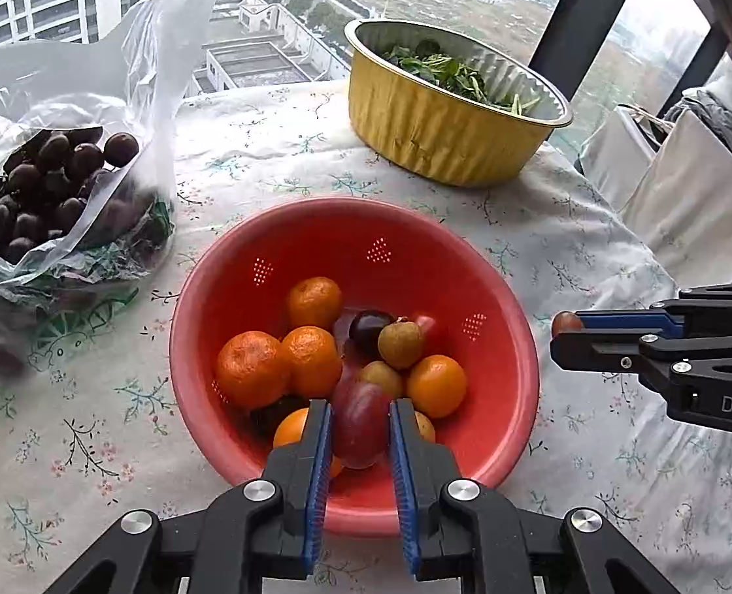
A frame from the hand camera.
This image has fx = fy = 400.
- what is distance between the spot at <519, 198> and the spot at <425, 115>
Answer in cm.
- 15 cm
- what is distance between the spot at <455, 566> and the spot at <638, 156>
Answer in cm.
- 104 cm
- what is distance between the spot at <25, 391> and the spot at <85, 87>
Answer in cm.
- 22 cm
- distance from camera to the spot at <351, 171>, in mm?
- 357 mm
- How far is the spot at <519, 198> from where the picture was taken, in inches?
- 16 in
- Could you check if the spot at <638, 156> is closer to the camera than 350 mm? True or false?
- false
